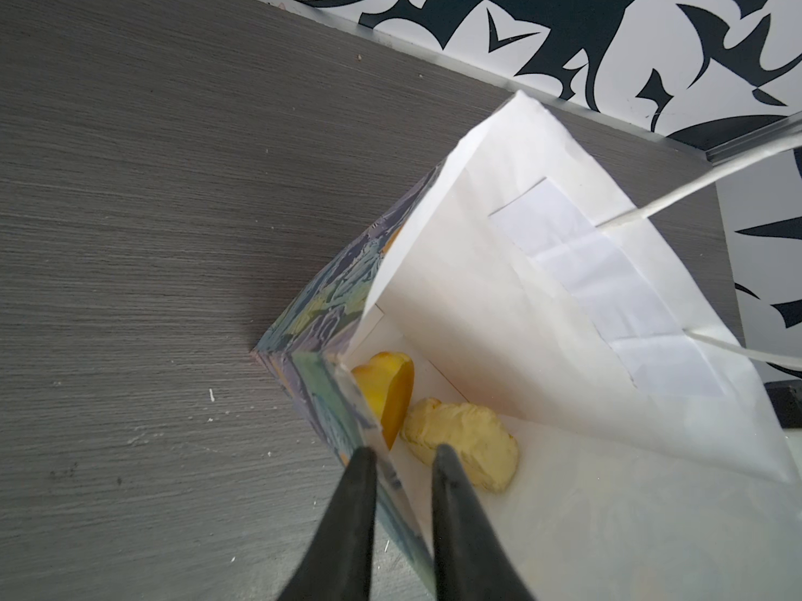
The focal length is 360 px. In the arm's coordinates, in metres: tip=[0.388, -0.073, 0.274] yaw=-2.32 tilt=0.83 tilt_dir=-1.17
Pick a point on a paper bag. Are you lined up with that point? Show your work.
Paper bag: pixel (514, 311)
Spot straight below the gripper: (388, 469)
Gap right in the picture ~ 0.108 m
Gap up in the picture ~ 0.057 m
Picture right, in the arm's axes = (cos(yaw), sin(yaw)) = (cos(-2.32), sin(-2.32)) = (-0.681, -0.732)
Picture up, in the arm's axes = (-sin(yaw), cos(yaw)) = (0.732, -0.681)
Move = gap right * picture right + gap up * picture up = 0.108 * (-0.681, -0.732) + 0.057 * (0.732, -0.681) = (-0.032, -0.118) m
Target = tip + move = (0.388, -0.073) + (-0.032, -0.118) = (0.356, -0.191) m
Distance to move = sqrt((-0.032)**2 + (-0.118)**2) = 0.122 m
Lined up (within 0.02 m)? 0.122 >= 0.02, so no
